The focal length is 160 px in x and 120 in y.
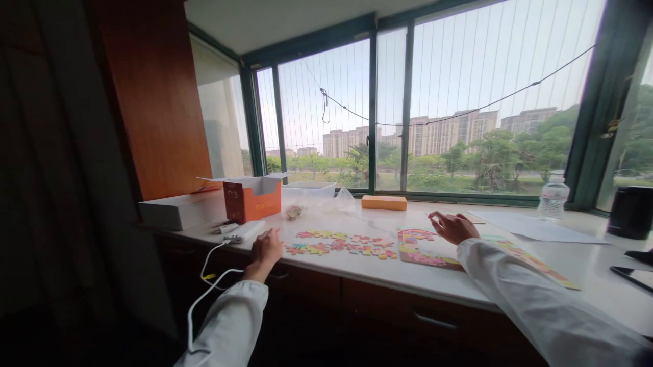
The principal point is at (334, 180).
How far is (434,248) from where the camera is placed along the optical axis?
458 millimetres

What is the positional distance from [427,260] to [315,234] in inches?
13.21

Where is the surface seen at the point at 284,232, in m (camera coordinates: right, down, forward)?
(-0.178, 0.245, 0.570)

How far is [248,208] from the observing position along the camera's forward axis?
66.6 cm

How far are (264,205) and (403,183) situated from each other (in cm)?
84.6

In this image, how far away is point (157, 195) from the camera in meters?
0.778

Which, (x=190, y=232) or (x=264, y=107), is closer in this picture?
(x=190, y=232)

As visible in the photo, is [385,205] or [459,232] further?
[385,205]

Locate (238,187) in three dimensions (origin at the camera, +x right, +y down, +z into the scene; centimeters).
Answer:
(-38.0, 3.5, 64.0)

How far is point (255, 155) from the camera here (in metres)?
1.297

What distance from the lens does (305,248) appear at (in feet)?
1.540

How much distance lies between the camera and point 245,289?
0.311 meters

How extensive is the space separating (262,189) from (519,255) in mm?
994

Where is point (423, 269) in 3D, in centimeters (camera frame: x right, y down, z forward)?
(20.0, 26.7, 36.3)

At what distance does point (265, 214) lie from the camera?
0.754m

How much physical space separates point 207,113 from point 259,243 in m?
1.816

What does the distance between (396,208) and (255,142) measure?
1.212 metres

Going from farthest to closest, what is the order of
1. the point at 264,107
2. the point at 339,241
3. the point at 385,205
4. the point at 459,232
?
the point at 264,107
the point at 385,205
the point at 339,241
the point at 459,232

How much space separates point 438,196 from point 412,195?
0.138 meters

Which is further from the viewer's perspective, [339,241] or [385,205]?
[385,205]

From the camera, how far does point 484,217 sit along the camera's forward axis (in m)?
0.696

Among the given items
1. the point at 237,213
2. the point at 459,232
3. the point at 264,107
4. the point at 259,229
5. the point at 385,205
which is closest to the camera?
the point at 459,232

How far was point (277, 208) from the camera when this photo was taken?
32.30 inches
